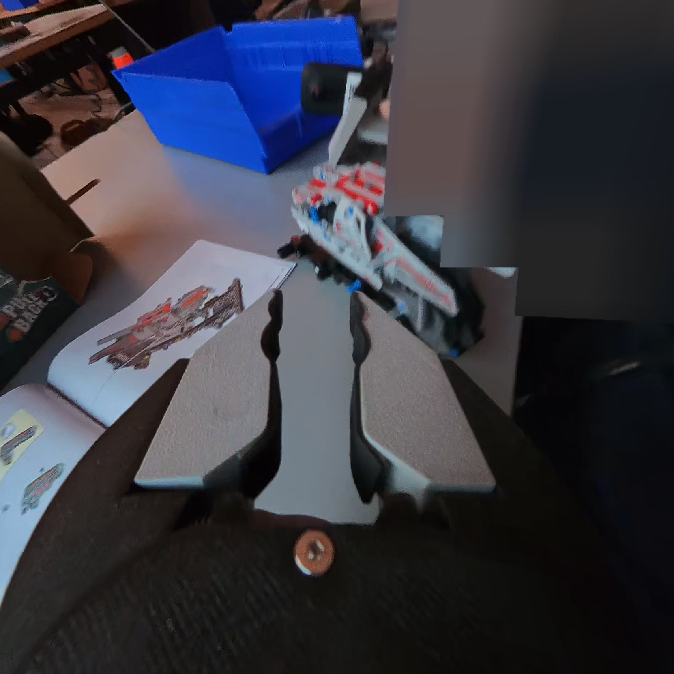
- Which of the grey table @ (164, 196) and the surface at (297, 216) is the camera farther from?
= grey table @ (164, 196)
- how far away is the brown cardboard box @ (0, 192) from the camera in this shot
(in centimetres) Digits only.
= 27.4
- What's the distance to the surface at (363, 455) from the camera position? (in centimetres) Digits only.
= 7.4
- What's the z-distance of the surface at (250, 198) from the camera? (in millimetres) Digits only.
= 380
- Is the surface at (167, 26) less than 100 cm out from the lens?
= Yes
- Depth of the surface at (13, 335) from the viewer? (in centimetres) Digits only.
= 26.2
